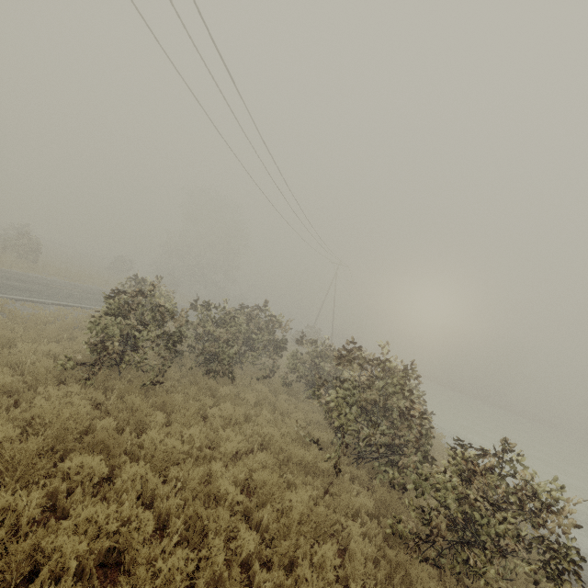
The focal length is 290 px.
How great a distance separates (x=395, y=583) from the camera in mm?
4824

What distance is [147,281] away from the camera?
13320 mm

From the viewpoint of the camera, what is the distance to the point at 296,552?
4.97m

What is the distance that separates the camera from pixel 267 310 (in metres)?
14.5

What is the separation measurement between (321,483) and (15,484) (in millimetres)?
5863

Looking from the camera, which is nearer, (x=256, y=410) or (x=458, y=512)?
(x=458, y=512)

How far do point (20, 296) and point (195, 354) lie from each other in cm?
849

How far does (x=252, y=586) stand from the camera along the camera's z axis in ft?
14.1

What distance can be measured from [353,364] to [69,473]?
658cm

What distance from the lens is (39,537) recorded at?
3.39 m

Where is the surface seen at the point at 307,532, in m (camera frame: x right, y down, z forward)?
(0.24, 4.28, 5.28)

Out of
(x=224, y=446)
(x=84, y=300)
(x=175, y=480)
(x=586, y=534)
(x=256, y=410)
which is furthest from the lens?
(x=84, y=300)

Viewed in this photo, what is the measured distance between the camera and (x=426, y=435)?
791 cm

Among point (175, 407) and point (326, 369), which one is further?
point (326, 369)

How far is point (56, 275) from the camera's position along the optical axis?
76.4ft

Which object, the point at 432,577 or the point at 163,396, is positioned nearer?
the point at 432,577

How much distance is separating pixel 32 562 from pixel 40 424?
9.13 ft

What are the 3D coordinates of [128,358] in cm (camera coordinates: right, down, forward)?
(-461, 180, 818)

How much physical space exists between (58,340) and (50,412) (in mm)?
6416

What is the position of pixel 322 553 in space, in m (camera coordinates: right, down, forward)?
(0.47, 4.21, 4.77)

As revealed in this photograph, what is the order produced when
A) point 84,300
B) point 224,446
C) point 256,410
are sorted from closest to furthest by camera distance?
point 224,446 < point 256,410 < point 84,300

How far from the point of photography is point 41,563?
3.31m
